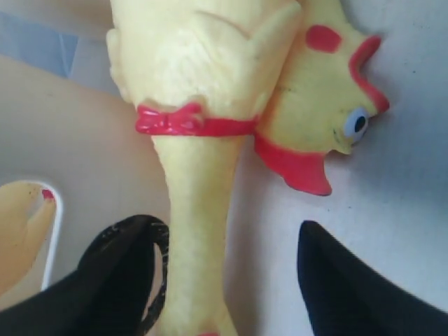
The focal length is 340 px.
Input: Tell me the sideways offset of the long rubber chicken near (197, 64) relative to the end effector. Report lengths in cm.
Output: To be in line with the long rubber chicken near (197, 64), the fingertips should slide 1.1 cm left.
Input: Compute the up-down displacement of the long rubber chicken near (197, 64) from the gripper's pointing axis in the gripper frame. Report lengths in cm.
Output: The up/down move of the end effector in its own frame that lines it up with the long rubber chicken near (197, 64) is 5.8 cm up.
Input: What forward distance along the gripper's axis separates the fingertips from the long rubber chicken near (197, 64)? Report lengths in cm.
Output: The approach depth from the fingertips to the long rubber chicken near (197, 64) is about 2.6 cm.
